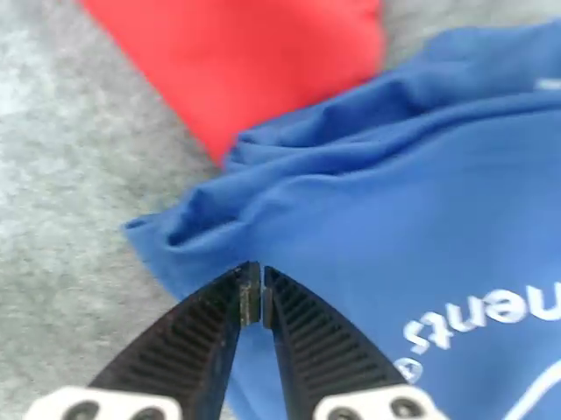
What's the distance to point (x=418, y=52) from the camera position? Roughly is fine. 0.13 meters.
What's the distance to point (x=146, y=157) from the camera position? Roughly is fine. 0.14 meters.
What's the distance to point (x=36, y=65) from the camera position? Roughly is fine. 0.12 meters.
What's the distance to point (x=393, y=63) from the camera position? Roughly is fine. 0.13 meters.
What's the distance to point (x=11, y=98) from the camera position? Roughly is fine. 0.13 meters.
